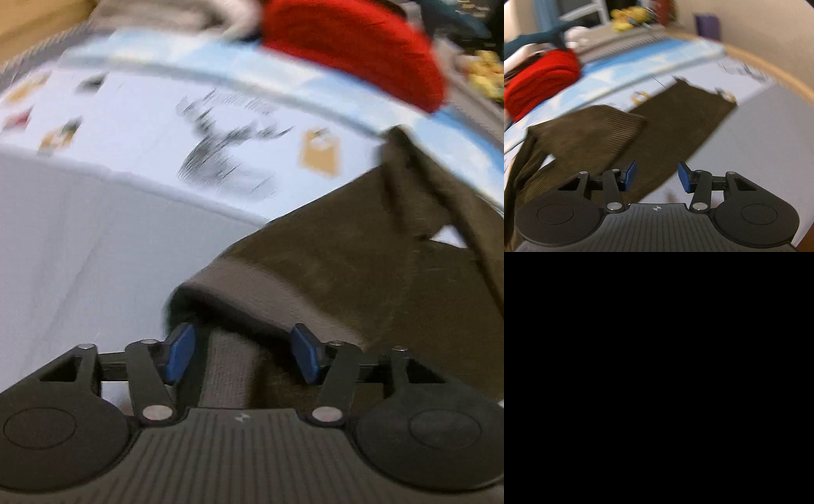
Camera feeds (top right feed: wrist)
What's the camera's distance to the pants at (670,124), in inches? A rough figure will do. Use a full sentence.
The range from the camera to the pants at (670,124) is 14 in.

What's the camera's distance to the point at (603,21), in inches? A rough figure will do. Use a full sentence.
The range from the camera to the point at (603,21) is 59 in.

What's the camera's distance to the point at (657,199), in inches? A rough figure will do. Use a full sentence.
The range from the camera to the point at (657,199) is 9 in.

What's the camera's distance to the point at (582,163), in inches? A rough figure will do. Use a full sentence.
The range from the camera to the point at (582,163) is 11 in.

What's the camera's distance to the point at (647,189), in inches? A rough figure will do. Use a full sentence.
The range from the camera to the point at (647,189) is 10 in.

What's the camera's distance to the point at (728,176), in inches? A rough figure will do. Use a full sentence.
The range from the camera to the point at (728,176) is 3 in.

